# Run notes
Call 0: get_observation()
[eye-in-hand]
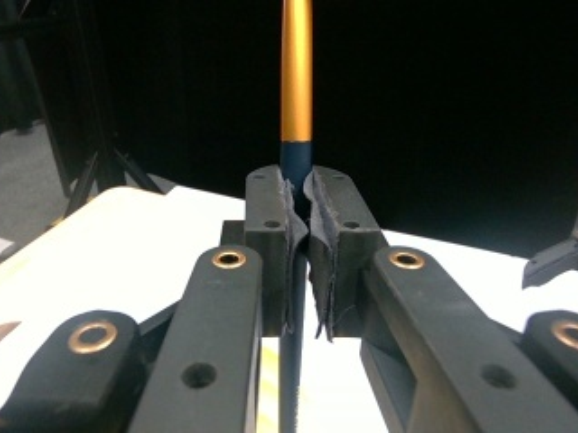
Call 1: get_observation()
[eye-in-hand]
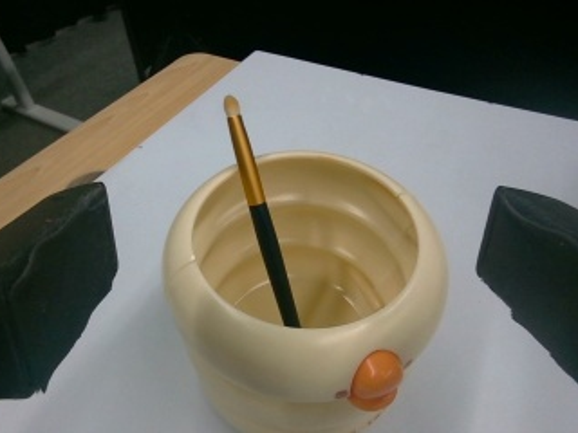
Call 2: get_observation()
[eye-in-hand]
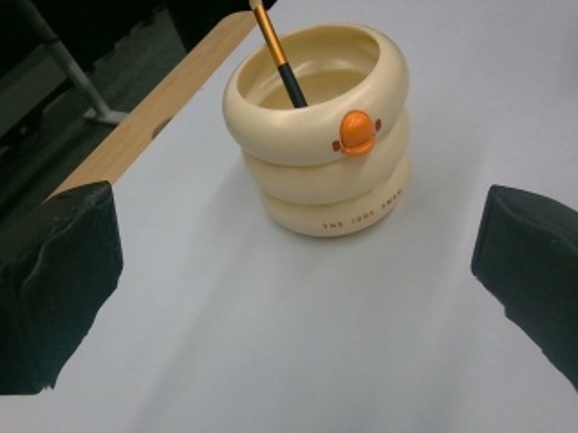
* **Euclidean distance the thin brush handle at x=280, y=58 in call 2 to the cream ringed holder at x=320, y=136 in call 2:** 6.5 cm
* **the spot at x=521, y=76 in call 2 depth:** 31.4 cm
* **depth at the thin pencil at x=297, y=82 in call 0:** 10.6 cm
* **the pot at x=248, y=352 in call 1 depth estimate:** 11.4 cm
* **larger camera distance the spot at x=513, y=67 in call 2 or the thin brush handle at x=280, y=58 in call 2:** The spot at x=513, y=67 in call 2
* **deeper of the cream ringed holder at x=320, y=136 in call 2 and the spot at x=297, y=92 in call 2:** The spot at x=297, y=92 in call 2
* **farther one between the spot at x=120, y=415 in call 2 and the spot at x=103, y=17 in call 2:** The spot at x=103, y=17 in call 2
